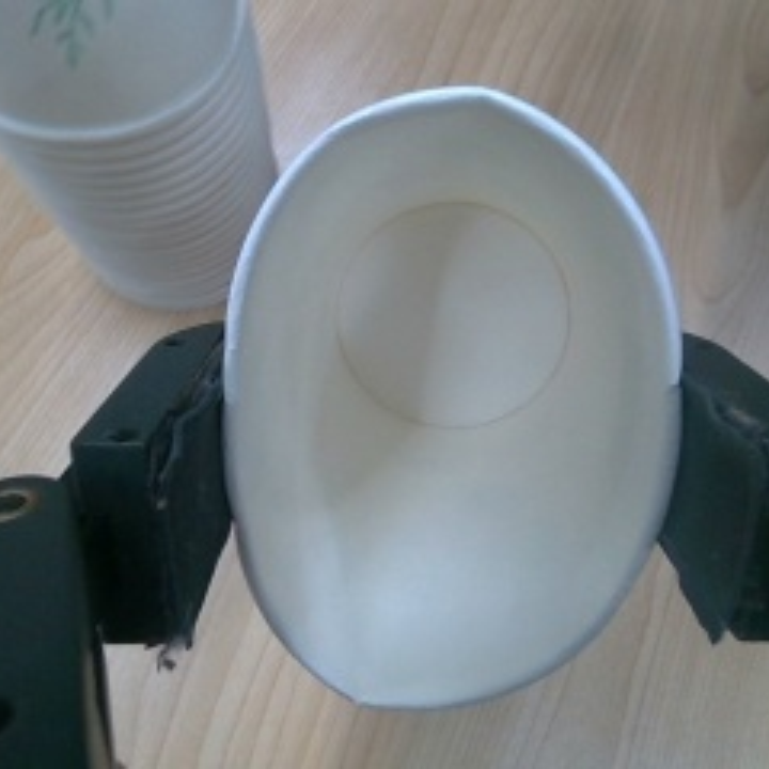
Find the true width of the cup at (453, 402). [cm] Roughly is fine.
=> About 6cm.
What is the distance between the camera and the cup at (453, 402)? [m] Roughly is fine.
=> About 0.15m.
